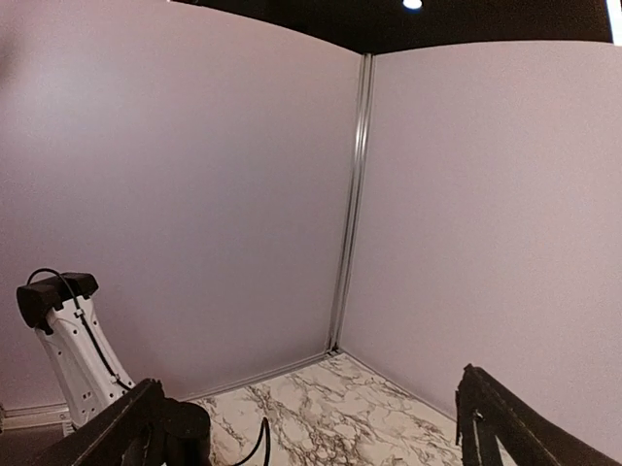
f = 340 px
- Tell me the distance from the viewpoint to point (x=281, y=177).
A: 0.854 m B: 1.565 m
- A
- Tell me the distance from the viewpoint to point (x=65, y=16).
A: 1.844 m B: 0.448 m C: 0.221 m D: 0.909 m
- B
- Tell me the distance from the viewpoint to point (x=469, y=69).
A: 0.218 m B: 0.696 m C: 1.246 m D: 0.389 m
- B
